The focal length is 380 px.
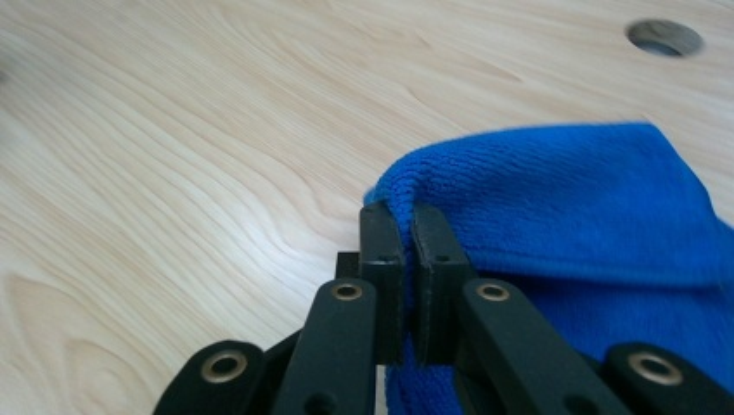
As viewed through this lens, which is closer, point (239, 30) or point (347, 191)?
point (347, 191)

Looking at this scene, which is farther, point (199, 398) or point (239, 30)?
point (239, 30)

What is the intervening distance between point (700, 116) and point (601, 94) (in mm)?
55

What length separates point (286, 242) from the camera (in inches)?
7.51

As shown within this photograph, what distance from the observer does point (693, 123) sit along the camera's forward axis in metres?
0.222

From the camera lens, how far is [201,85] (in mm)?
269

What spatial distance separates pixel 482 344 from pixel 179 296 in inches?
6.28

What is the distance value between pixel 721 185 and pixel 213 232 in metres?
0.267

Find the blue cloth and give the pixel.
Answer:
[573,197]

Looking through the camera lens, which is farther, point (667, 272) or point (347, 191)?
point (347, 191)

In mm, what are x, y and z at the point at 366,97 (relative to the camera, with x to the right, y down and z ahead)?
(0, -73, 252)

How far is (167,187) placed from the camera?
216mm

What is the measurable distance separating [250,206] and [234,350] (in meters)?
0.154

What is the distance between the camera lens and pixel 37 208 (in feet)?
0.698

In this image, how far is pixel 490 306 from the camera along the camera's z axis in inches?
2.58

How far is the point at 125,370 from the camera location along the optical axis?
15.9 cm

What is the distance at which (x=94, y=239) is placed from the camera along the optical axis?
19.9cm

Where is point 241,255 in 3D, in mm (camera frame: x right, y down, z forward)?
(-62, 24, 188)
